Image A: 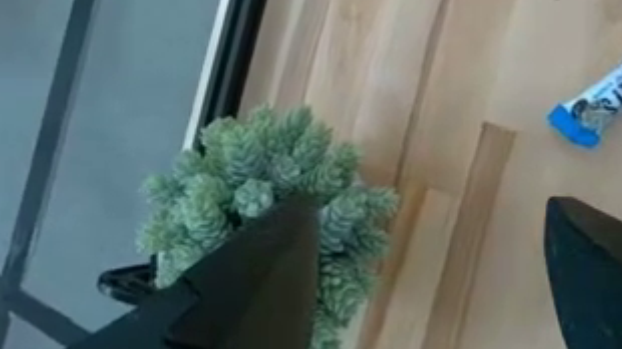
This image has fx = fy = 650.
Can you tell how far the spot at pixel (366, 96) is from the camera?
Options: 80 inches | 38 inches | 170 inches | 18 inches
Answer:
18 inches
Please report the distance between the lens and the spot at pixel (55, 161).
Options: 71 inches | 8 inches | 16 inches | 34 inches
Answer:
71 inches
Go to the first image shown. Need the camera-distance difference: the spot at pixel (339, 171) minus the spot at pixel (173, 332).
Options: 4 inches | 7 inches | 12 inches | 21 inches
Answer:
12 inches
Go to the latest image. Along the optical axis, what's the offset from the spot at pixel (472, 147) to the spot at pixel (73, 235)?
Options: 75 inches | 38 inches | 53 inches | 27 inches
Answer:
53 inches
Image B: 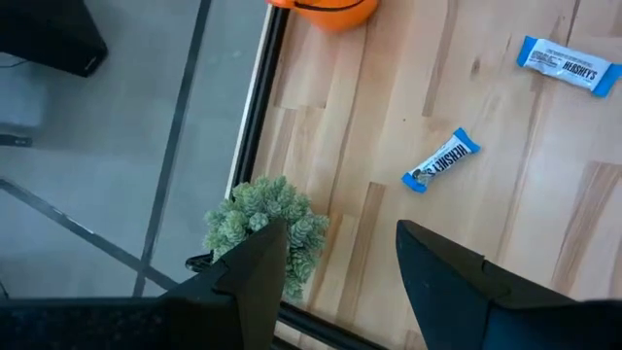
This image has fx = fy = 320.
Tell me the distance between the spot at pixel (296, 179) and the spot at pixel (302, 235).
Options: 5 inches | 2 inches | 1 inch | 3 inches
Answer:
5 inches
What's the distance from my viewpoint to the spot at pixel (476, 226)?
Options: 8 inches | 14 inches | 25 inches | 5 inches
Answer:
14 inches
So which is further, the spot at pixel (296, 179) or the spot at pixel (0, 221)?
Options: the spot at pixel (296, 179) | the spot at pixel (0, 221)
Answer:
the spot at pixel (0, 221)
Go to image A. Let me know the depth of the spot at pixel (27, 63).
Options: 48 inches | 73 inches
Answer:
73 inches
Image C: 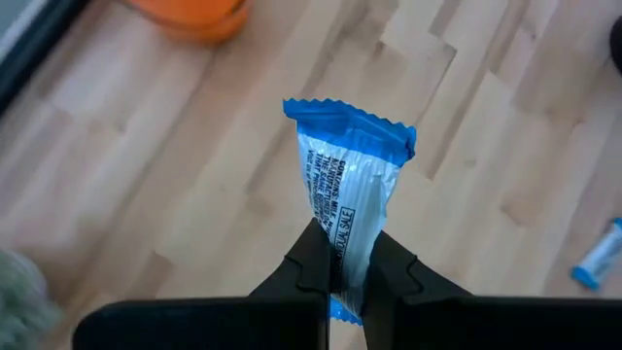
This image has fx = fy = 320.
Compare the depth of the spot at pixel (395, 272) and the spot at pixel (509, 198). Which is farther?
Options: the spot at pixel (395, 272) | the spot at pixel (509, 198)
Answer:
the spot at pixel (509, 198)
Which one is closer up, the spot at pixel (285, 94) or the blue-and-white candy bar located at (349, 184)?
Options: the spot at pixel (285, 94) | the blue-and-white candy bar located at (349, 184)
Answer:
the blue-and-white candy bar located at (349, 184)
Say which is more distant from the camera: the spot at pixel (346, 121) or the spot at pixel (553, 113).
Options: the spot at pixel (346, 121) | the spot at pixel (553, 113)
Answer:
the spot at pixel (553, 113)
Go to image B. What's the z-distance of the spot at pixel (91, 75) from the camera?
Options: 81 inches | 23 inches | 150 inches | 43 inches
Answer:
81 inches
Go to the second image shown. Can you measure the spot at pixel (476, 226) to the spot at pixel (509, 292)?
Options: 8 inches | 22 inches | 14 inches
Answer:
14 inches
